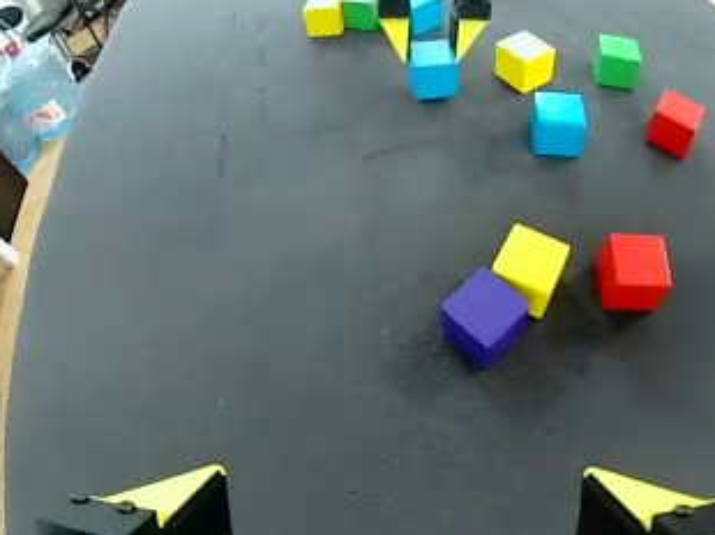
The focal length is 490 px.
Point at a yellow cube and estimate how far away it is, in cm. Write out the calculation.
Position in the image: (531, 259)
Endpoints: (496, 256), (557, 283)
Span in pixels = √((557 − 496)² + (283 − 256)²) = 67 px
Actual span ≈ 3.2 cm
Depth = focal length × actual span ÷ span in pixels = 490 × 3.2 ÷ 67 = 23.4 cm
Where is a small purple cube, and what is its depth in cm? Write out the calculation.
Position in the image: (485, 312)
Endpoints: (457, 292), (511, 341)
Span in pixels = √((511 − 457)² + (341 − 292)²) = 73 px
Actual span ≈ 3.4 cm
Depth = focal length × actual span ÷ span in pixels = 490 × 3.4 ÷ 73 = 22.8 cm
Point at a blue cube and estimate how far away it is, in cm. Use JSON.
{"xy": [557, 127], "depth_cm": 26.9}
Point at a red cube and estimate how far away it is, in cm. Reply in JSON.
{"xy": [635, 270], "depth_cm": 21.8}
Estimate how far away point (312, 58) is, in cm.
36.7
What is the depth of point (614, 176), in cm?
28.0
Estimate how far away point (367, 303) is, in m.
0.26
